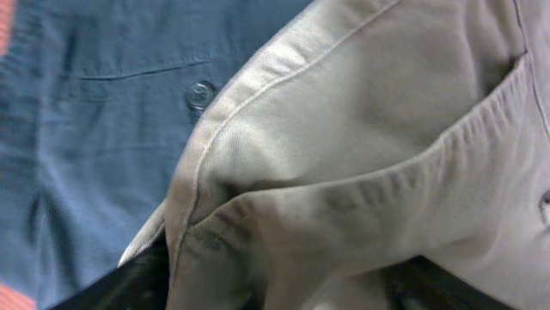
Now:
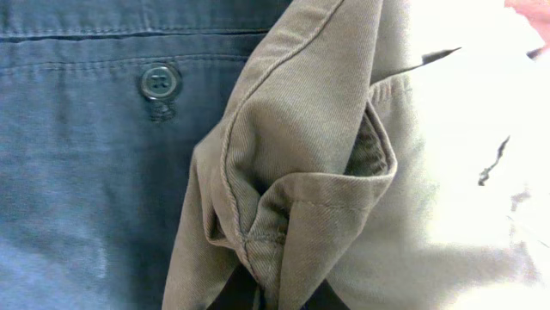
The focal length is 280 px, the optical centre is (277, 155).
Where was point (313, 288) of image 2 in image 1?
on the gripper
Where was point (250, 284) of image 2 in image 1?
on the gripper
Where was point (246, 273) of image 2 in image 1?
on the gripper
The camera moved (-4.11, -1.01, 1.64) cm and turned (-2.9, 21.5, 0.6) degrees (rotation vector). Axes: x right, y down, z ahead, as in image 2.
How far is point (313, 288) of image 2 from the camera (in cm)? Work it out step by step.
Match in image 1: it moves with the camera, so can't triangulate
Depth ≈ 6.4 cm
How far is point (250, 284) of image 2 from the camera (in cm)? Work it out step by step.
Match in image 1: it moves with the camera, so can't triangulate
Depth ≈ 6.6 cm
